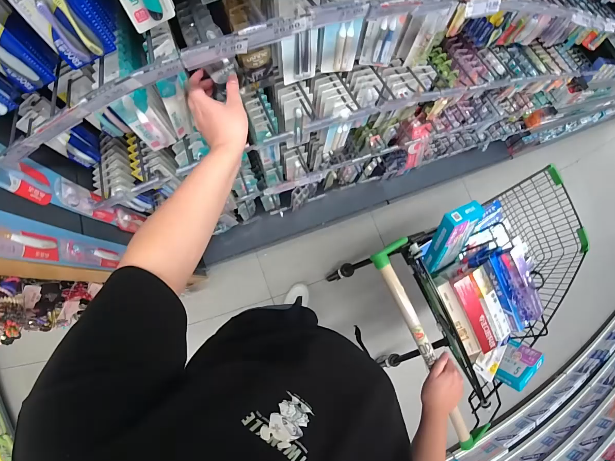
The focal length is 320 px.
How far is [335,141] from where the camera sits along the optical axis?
828mm

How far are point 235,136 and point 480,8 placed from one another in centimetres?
44.3

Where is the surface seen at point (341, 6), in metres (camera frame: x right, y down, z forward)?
(0.045, -0.261, 0.302)

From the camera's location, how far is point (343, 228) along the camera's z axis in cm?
156.4

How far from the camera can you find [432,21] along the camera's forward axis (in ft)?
1.533

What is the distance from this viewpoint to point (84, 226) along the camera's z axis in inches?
21.53

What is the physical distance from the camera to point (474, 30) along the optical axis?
0.604 metres

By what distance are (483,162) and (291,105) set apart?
1441 mm

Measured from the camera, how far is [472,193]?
1701mm

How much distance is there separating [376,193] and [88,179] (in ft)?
4.075

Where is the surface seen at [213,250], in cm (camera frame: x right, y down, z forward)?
(-43.6, 9.4, 142.8)

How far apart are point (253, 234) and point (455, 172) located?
3.667 ft

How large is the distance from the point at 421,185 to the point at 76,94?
1507 millimetres

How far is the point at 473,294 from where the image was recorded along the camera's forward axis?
2.142ft

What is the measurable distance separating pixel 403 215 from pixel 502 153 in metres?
0.805

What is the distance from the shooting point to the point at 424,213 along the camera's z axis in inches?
64.18

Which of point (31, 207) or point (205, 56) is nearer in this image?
point (205, 56)

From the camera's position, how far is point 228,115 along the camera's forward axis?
0.437 m

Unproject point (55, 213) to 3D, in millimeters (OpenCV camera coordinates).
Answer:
(-463, -28, 449)
